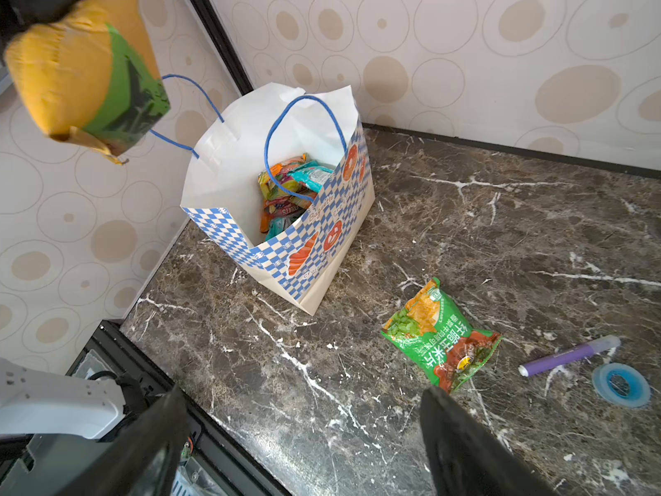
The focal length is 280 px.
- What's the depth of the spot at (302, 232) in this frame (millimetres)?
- That's 341 millimetres.
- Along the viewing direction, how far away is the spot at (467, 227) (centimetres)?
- I'd estimate 56.1 centimetres.
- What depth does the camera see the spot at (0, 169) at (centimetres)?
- The camera is 42.8 centimetres from the spot at (0, 169).
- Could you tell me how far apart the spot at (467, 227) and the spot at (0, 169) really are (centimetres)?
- I get 85.2 centimetres.
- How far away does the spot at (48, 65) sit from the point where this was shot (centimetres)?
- The depth is 14.3 centimetres.
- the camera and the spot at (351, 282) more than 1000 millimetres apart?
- No.
